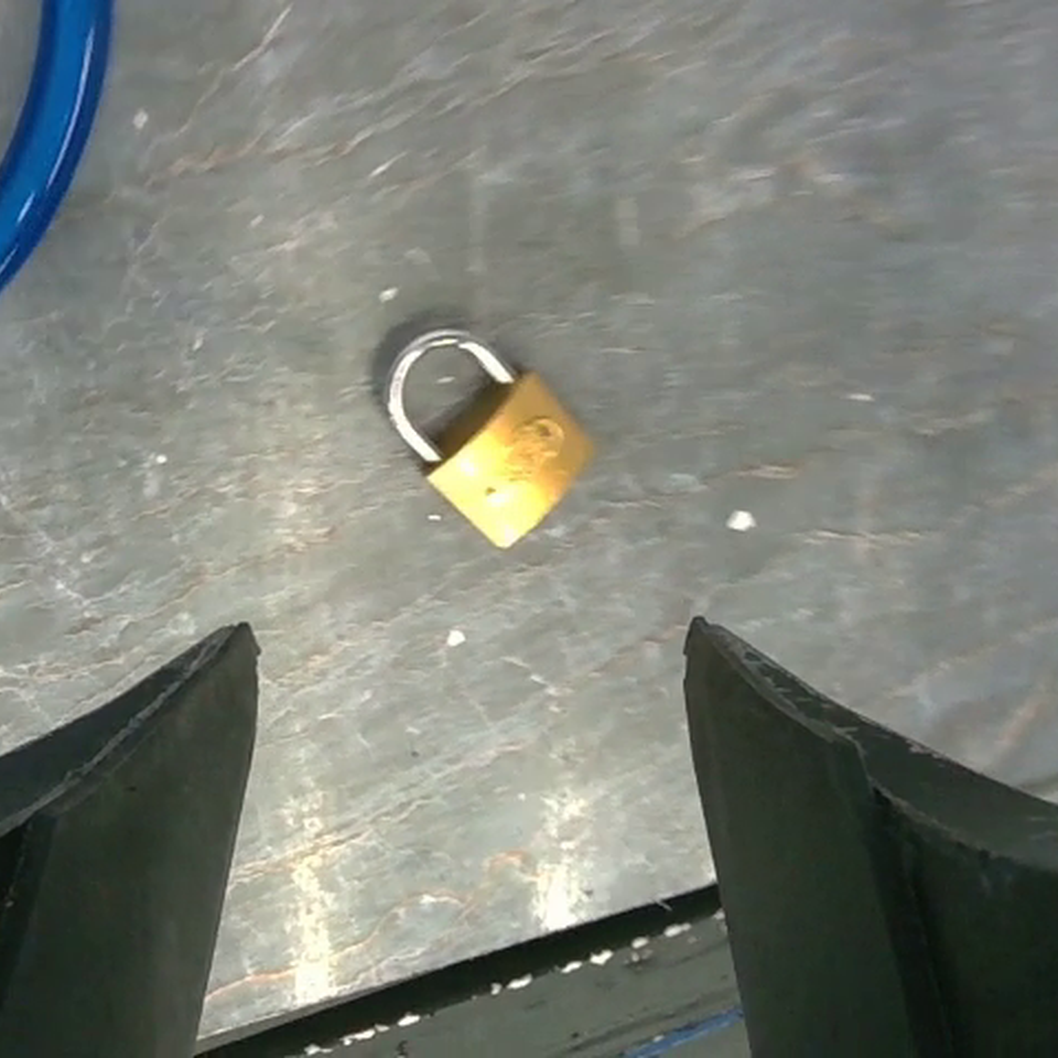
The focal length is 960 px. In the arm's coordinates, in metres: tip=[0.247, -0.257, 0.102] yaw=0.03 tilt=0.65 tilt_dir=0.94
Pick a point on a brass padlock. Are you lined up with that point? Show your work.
Brass padlock: at (512, 450)
Spot straight below the gripper: (308, 475)
Error right in the image ~ 0.048 m
Error up in the image ~ 0.003 m
Image right, in the arm's axes = (cos(yaw), sin(yaw)) = (cos(0.03), sin(0.03)) = (1.000, 0.030)
Image up, in the arm's axes = (-sin(yaw), cos(yaw)) = (-0.030, 1.000)
Move = error right * image right + error up * image up = 0.048 * (1.000, 0.030) + 0.003 * (-0.030, 1.000) = (0.048, 0.004) m
Goal = tip + move = (0.247, -0.257) + (0.048, 0.004) = (0.295, -0.253) m
Distance to move = sqrt(0.048**2 + 0.004**2) = 0.048 m
Lined up (within 0.02 m)? 0.048 >= 0.02, so no
